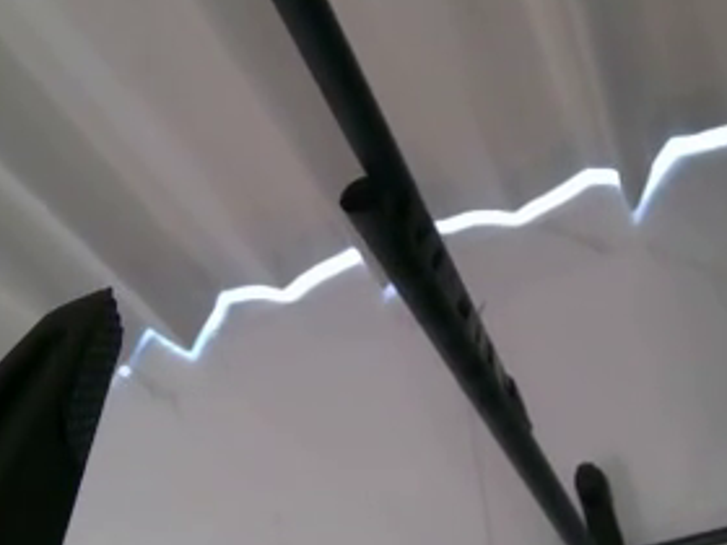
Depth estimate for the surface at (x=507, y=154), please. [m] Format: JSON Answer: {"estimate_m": 1.30}
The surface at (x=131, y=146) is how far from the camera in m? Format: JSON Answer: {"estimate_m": 1.23}
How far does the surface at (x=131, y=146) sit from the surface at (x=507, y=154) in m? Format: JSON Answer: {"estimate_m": 0.56}
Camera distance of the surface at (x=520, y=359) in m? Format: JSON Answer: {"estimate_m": 1.21}
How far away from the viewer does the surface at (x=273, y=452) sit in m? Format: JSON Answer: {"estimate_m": 1.28}
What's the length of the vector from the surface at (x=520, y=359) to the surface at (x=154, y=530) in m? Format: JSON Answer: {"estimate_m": 0.62}
